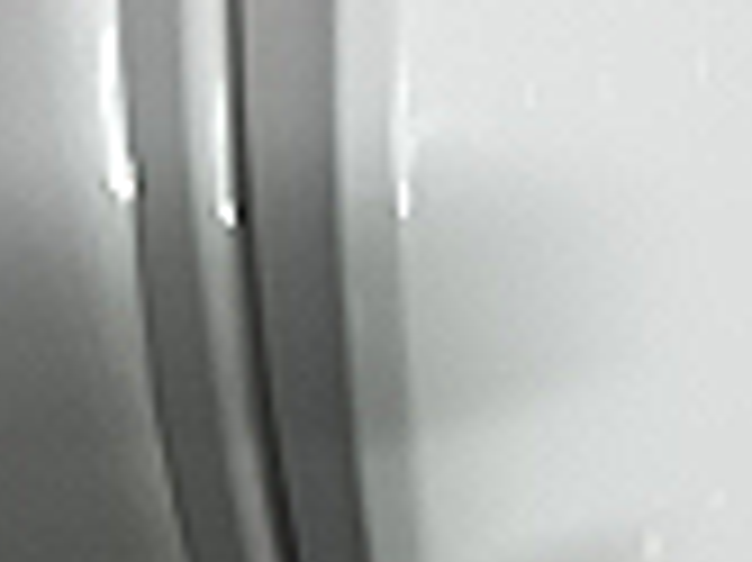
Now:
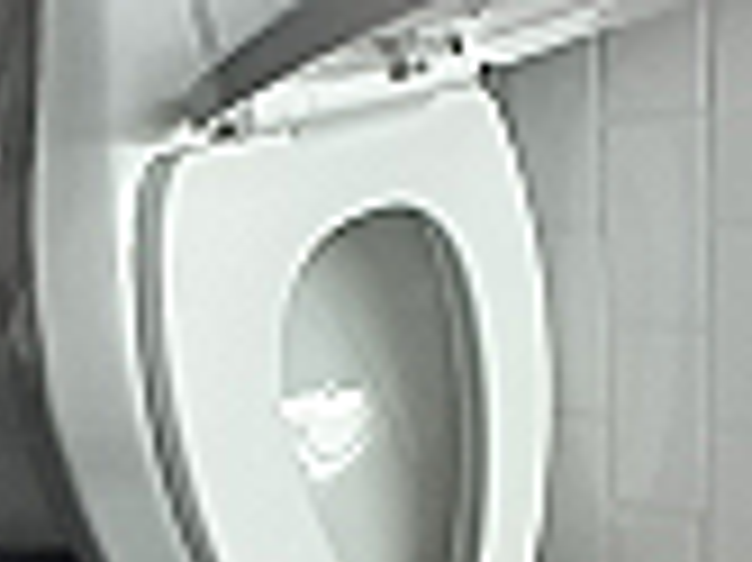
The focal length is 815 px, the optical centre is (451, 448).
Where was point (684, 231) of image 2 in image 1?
out of view
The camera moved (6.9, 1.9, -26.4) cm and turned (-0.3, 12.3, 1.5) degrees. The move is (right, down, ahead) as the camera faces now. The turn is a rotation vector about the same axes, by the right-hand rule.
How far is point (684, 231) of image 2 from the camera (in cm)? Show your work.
In image 1: out of view, so can't triangulate
Depth: about 58.5 cm
